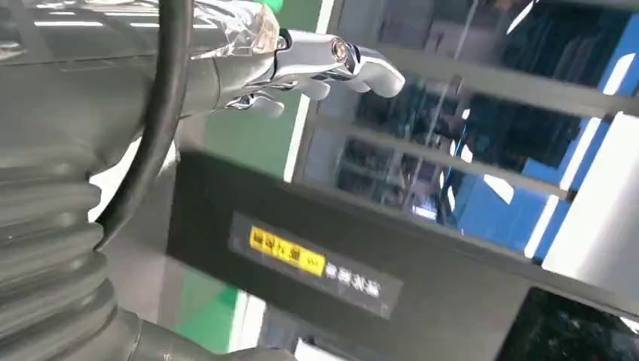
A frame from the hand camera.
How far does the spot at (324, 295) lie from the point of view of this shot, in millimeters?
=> The spot at (324, 295) sits about 372 millimetres away.
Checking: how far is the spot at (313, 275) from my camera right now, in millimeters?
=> I'd estimate 373 millimetres.
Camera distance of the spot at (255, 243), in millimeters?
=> 391 millimetres, roughly.
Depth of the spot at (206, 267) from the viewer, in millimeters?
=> It's 420 millimetres away.
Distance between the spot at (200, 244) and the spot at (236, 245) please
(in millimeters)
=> Roughly 55 millimetres in a straight line.
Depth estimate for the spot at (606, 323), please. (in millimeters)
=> It's 289 millimetres away.
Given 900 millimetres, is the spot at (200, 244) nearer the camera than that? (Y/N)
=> Y
